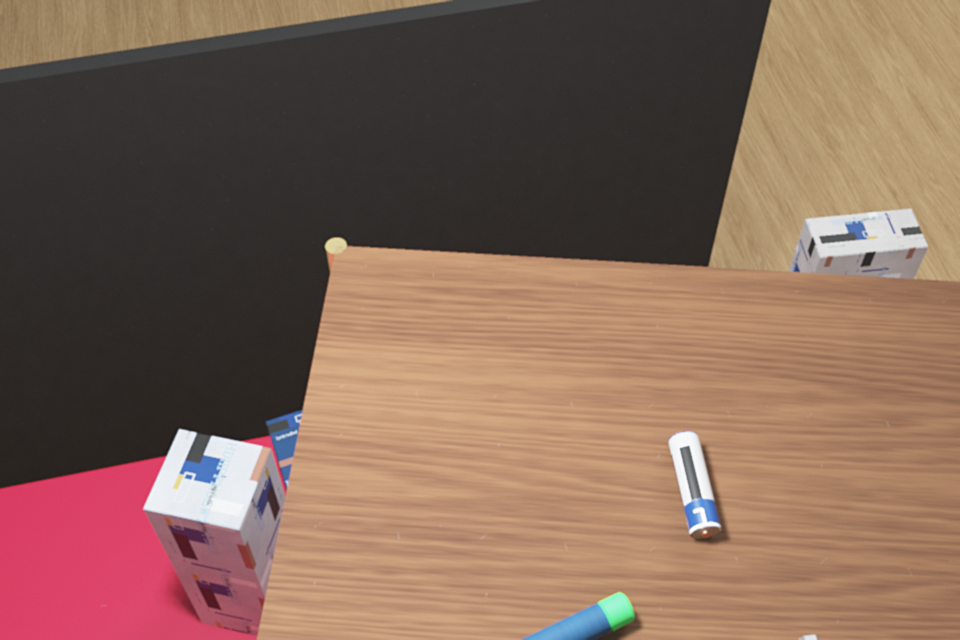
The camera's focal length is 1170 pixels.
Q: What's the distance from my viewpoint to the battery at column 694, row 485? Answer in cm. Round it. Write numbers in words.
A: Fifty-four centimetres.
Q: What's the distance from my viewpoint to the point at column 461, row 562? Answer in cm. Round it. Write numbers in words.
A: Fifty-three centimetres.
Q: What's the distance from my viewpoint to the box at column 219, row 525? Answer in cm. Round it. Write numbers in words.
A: Seventy-five centimetres.
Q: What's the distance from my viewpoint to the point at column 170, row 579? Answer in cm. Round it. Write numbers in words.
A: Ninety-four centimetres.
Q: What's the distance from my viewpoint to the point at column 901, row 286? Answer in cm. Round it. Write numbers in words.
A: Sixty-three centimetres.
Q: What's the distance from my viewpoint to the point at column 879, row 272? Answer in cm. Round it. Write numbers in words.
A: Ninety-three centimetres.
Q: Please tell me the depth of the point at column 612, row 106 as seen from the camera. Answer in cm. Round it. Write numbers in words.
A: One hundred twenty-nine centimetres.
